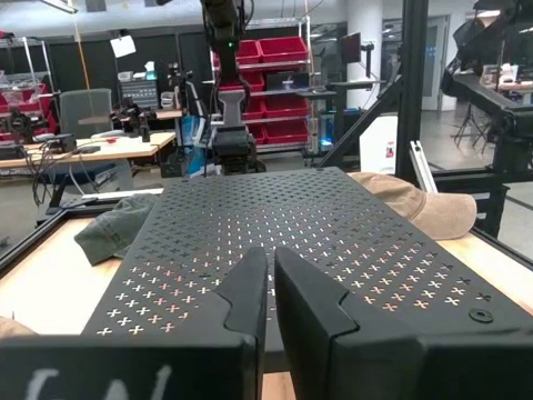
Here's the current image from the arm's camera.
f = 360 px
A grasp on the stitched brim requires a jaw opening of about 9 centimetres.
